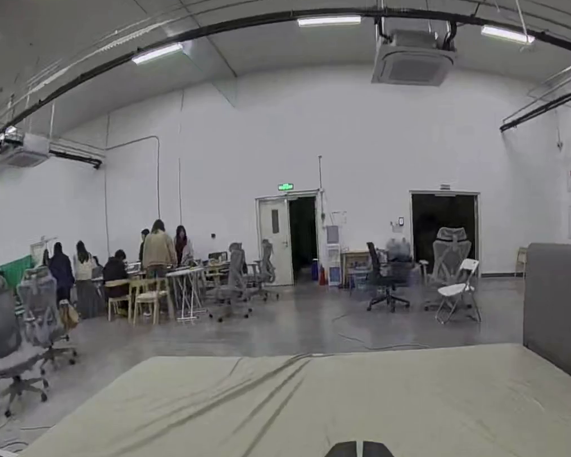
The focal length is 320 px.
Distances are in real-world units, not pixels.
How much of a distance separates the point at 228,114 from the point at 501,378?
306.32 inches

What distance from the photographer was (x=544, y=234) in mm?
5969

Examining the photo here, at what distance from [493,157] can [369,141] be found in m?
2.932

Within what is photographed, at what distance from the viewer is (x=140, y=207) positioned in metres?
7.936

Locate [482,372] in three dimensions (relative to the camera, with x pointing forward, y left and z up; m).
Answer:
(0.963, -0.746, -0.534)

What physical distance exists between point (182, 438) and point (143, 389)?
47.1 centimetres

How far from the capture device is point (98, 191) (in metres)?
8.168

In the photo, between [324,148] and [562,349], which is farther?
[324,148]

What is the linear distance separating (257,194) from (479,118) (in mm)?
5476

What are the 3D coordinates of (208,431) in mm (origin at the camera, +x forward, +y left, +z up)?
(825, 267, -586)

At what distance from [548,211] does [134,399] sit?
851.6 centimetres

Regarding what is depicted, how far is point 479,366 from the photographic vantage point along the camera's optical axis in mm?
1024

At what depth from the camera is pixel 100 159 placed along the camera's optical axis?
8.193 metres

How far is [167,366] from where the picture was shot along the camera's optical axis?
1.438m

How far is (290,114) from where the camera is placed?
7303 millimetres

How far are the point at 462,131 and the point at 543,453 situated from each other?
752.7 centimetres

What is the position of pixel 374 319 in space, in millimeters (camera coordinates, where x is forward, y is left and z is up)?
(3880, -1139, -1165)

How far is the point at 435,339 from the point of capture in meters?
2.870

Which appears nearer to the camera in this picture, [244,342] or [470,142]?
[244,342]

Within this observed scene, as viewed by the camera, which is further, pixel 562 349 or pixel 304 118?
pixel 304 118

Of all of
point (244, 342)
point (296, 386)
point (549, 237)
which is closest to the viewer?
point (296, 386)

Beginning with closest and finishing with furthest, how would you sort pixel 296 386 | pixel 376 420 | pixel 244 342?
pixel 376 420, pixel 296 386, pixel 244 342

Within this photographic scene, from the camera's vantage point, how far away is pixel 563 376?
76.7 centimetres
